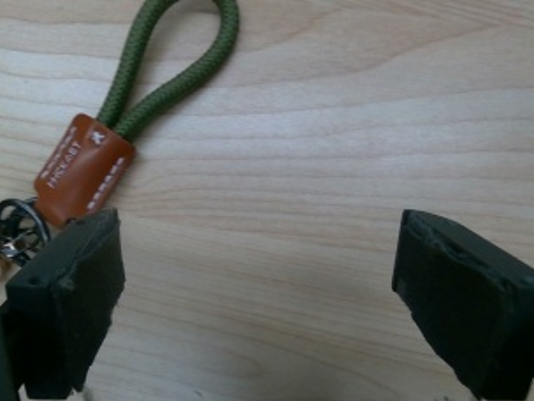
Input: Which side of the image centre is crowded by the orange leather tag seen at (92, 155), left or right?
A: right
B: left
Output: B
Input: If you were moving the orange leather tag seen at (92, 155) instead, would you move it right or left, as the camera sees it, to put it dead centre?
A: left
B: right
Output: B
